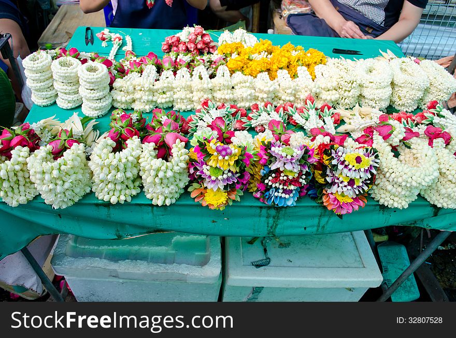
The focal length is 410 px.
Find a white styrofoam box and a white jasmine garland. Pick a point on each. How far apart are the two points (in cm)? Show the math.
White styrofoam box: pixel (142, 268), depth ≈ 138.2 cm
White jasmine garland: pixel (403, 172), depth ≈ 122.1 cm
Difference across the image ≈ 88.2 cm
Depth difference = 138.2 − 122.1 = 16.1 cm
Distance = √(difference across the image² + depth difference²) = √(88.2² + 16.1²) = 89.7 cm
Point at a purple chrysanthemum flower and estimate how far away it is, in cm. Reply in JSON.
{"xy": [215, 176], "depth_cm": 117.9}
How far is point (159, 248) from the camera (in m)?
1.421
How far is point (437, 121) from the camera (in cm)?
143.6
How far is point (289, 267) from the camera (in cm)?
142.8
